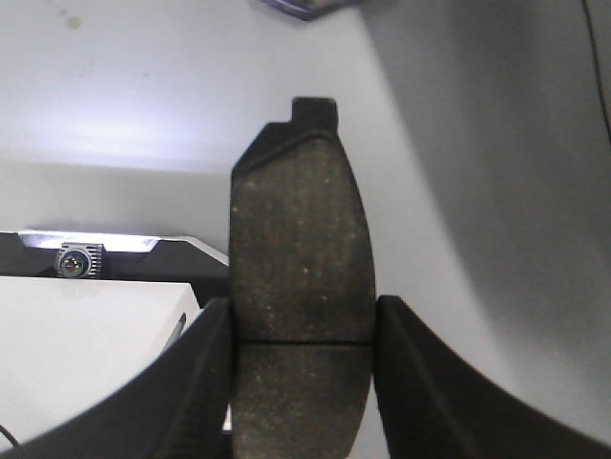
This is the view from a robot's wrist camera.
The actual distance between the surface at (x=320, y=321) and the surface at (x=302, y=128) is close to 0.053 m.
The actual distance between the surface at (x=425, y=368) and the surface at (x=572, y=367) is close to 1.362 m.
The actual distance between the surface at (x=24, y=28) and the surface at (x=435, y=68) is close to 0.875 m.
